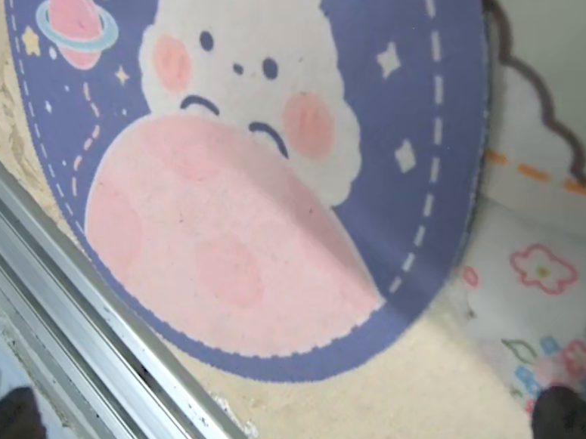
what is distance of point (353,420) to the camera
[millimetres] Approximately 153 millimetres.
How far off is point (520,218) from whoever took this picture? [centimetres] Approximately 10.8 centimetres.
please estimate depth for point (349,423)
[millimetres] Approximately 155 millimetres.
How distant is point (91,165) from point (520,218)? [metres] Approximately 0.148 metres.
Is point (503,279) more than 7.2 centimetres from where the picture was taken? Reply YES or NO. YES.
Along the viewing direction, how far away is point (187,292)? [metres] Approximately 0.179 metres.
